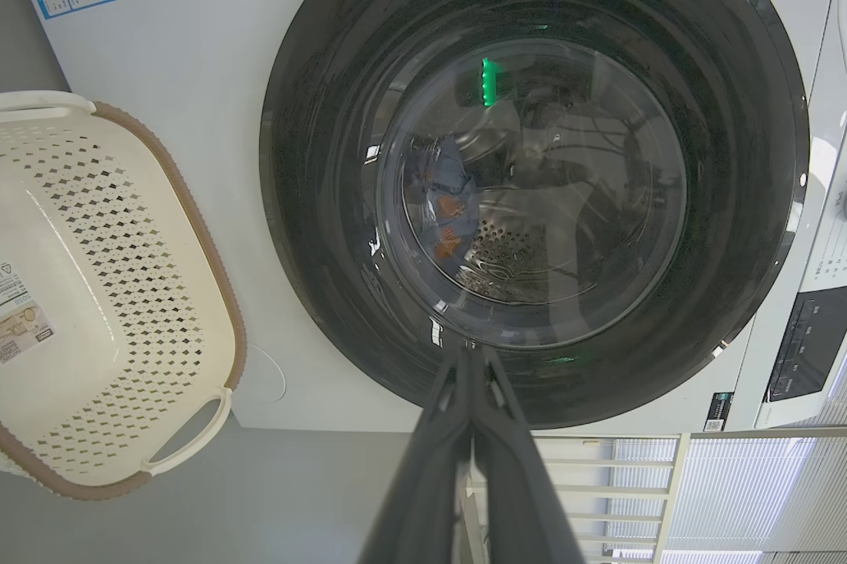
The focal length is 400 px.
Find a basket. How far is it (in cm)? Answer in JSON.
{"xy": [102, 337], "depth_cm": 41.4}
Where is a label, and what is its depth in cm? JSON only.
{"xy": [721, 398], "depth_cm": 42.7}
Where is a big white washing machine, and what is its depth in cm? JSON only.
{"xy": [710, 125], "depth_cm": 30.3}
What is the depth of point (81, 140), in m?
0.320
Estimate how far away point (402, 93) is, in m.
0.333
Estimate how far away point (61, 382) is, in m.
0.372
